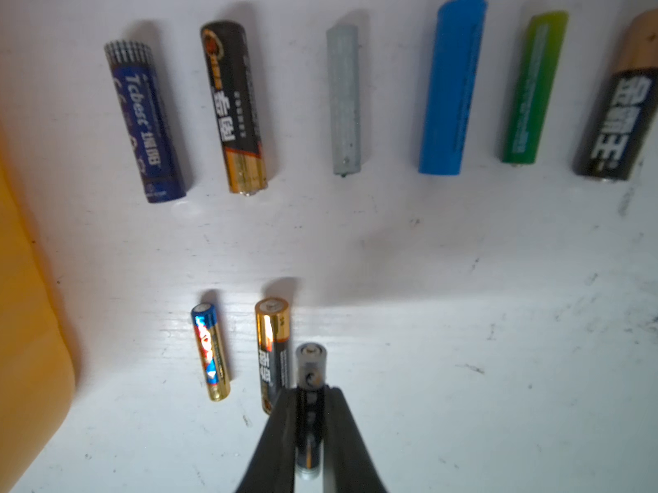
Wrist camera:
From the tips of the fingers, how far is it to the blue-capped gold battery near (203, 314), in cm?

5.2 cm

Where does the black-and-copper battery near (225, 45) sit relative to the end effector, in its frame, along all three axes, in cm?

2.5 cm left; 10.1 cm up; 3.6 cm forward

